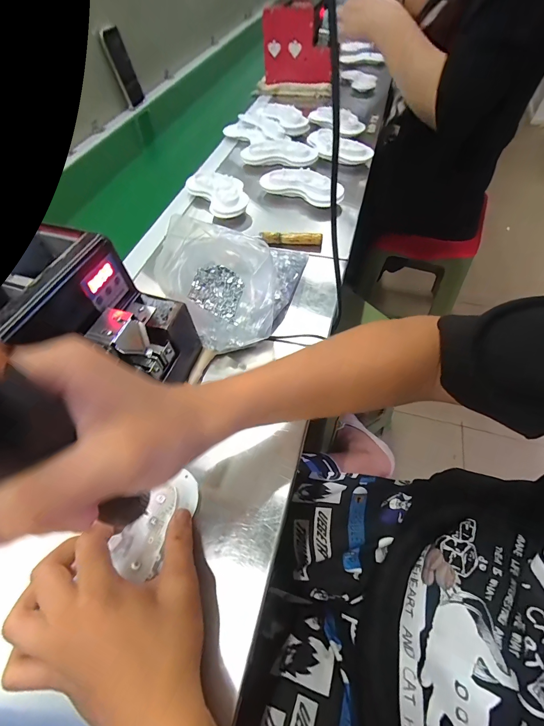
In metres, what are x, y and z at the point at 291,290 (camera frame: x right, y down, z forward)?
(0.026, -0.096, 0.409)

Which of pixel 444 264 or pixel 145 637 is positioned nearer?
pixel 145 637

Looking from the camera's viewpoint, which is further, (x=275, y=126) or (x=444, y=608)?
(x=275, y=126)

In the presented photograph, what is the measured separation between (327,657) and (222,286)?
454mm

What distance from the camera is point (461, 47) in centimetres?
58.4

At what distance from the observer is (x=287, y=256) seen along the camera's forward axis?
43.1 centimetres

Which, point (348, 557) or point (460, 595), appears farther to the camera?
point (348, 557)

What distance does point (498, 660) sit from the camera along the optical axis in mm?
244

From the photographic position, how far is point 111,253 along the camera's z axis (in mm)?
270

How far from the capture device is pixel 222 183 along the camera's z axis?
1.818 ft

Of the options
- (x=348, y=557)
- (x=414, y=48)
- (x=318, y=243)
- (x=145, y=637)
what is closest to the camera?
(x=145, y=637)

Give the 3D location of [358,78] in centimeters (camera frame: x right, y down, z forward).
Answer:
(25.0, -81.9, 88.6)

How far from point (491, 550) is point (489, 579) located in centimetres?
2.5

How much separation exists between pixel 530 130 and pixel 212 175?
234.7 centimetres

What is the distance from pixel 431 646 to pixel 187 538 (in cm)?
23.2

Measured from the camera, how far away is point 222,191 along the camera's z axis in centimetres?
53.5

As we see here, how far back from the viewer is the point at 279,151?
612mm

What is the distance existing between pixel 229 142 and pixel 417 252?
2.021ft

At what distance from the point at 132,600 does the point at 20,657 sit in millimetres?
86

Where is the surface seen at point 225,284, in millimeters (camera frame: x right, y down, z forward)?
(-65, -111, 433)

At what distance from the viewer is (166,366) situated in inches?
11.96

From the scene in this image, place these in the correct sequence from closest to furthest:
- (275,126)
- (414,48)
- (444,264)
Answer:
(414,48)
(275,126)
(444,264)

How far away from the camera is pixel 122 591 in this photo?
20.1 cm
